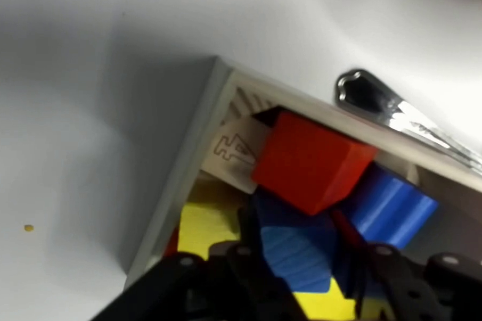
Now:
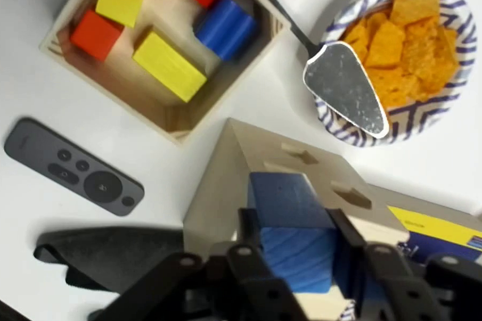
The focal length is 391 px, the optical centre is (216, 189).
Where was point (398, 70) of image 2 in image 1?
out of view
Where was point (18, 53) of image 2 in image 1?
[83, 313]
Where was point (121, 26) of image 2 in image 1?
hidden
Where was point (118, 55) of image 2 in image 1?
hidden
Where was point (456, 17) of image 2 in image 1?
out of view
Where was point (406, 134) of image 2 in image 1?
out of view
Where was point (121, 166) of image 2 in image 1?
out of view
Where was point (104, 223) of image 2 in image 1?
out of view
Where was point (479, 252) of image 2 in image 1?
out of view
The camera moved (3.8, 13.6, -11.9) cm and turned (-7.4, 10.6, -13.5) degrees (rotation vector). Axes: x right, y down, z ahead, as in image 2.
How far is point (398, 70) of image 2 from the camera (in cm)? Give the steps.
Same point in image 1: out of view, so can't triangulate
Depth: about 36.7 cm
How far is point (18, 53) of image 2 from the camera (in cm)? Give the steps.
Same point in image 1: (83, 313)
Lens distortion: small
Corrected for the turn = (83, 313) rotated by (7.4, -10.6, 13.5) degrees = (-20, 223)
Shift in y = 223 - 53 = 170 px
Pixels from centre = 223 - 189 = 34 px
Depth = (focal length * move down - pixels from centre * move ahead) / shift = (391 * 13.6 - 34 * (-11.9)) / 170 = (5317.6 - (-404.6)) / 170 = 5722.2 / 170 = 33.7 cm
